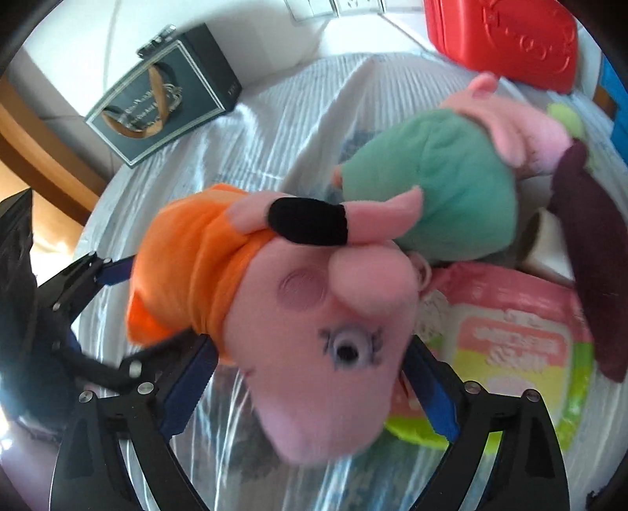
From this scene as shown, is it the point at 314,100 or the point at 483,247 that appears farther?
the point at 314,100

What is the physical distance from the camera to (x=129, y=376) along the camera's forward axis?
0.080 m

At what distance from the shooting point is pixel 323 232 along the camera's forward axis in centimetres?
8.6

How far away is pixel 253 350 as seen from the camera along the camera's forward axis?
9.1cm

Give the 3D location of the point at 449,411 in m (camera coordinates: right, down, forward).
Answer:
(0.046, 0.046, 0.058)

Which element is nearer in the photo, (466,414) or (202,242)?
(466,414)

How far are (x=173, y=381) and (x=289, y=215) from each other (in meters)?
0.074

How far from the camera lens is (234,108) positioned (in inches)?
13.28

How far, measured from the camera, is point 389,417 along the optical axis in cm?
9.6

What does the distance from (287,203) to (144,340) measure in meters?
0.109

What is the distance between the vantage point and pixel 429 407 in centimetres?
7.2

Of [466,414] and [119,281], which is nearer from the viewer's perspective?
[466,414]

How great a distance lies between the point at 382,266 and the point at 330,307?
0.077 feet

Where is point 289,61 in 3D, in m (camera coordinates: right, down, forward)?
(-0.039, -0.402, 0.342)

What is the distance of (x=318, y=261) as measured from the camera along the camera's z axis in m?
0.092

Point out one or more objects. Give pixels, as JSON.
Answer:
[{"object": "green dress", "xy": [439, 196]}, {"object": "maroon cloth", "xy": [589, 256]}]

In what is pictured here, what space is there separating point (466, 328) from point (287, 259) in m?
0.095

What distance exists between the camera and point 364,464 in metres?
0.109
